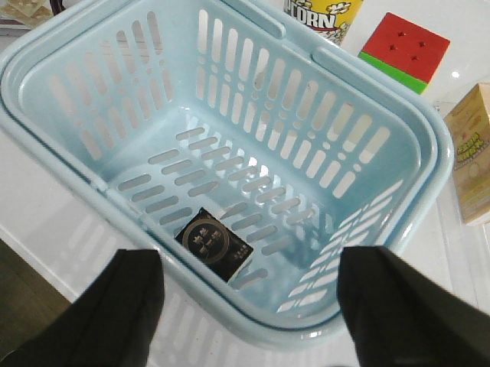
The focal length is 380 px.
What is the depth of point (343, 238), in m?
0.352
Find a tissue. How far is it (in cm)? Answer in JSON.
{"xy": [213, 244], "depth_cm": 38.3}
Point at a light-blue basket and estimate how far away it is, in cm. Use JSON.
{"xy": [416, 138], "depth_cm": 30.2}
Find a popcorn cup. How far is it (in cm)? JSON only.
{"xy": [318, 17], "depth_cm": 47.3}
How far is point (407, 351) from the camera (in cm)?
7.3
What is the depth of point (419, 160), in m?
0.292
